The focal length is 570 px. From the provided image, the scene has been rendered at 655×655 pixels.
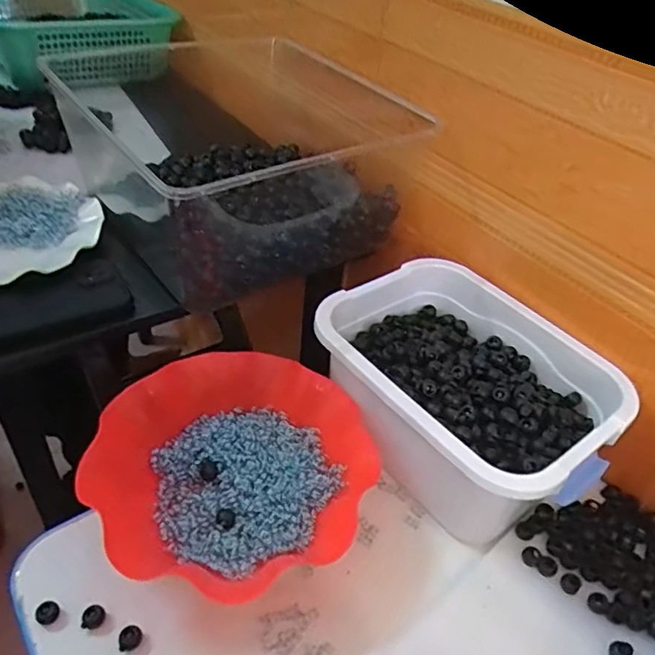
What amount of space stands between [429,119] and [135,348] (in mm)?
1102

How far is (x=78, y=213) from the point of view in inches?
23.81

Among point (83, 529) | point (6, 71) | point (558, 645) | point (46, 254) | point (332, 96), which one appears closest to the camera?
point (558, 645)

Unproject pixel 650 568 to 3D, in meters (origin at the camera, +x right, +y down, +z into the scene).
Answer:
(0.267, 0.199, 0.471)

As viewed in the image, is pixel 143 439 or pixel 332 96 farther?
pixel 332 96

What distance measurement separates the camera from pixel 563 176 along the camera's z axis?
48.6 cm

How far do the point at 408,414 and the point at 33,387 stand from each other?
0.338 metres

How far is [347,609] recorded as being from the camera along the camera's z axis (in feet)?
1.464

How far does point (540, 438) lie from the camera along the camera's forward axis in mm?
465

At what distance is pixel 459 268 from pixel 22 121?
1.928 ft

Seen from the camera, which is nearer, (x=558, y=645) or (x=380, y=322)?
(x=558, y=645)

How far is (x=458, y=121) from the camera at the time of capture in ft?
1.808

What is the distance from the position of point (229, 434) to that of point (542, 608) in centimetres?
29.4

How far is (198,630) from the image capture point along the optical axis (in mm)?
429

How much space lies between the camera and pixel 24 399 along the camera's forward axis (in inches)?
20.57

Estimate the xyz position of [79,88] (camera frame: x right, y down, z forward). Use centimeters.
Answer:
(-34.3, -33.0, 79.6)

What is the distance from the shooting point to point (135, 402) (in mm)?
507

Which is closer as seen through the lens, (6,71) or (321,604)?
(321,604)

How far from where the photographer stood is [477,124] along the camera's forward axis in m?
0.536

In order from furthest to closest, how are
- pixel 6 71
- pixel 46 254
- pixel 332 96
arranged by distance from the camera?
1. pixel 6 71
2. pixel 332 96
3. pixel 46 254

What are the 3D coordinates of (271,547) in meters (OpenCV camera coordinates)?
(-0.044, 0.173, 0.451)

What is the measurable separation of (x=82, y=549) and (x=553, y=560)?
1.232 feet

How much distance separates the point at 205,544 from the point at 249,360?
0.555 ft
